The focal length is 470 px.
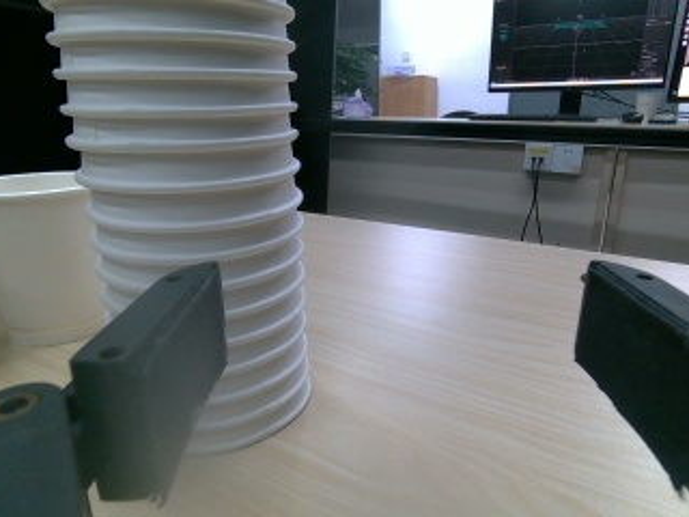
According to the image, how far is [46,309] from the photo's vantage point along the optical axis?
0.885ft

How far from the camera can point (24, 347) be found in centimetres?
27.8

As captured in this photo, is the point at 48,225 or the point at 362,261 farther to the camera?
the point at 362,261

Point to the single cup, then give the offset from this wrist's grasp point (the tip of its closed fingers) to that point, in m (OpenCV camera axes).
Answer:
(24, 259), offset (-0.185, -0.008, 0.144)

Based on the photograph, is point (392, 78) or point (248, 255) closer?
point (248, 255)

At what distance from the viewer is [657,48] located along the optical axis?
1.44m

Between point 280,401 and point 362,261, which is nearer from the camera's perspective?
point 280,401

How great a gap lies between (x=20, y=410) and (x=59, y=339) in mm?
254

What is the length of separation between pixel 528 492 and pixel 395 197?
1.63 metres

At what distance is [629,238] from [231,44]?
1.51 metres

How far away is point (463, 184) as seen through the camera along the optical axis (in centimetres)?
160.4

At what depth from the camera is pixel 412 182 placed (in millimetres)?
1707

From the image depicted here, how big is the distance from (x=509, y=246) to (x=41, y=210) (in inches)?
15.37

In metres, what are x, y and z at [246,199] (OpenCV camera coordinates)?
(-0.035, -0.021, 0.169)

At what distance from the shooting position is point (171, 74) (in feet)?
0.48

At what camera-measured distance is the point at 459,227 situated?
5.440ft

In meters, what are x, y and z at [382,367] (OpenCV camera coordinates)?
(0.021, 0.059, 0.251)

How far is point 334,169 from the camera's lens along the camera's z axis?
1.87 m
